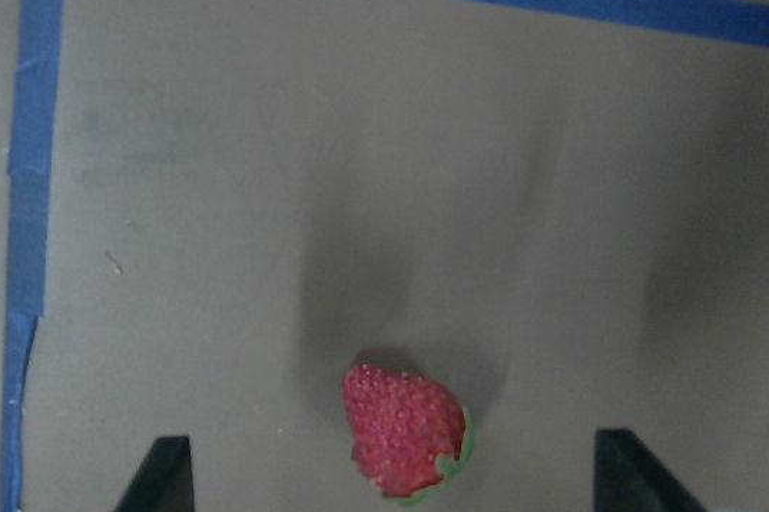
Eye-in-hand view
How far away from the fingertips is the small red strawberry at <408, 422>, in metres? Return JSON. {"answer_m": 0.009}
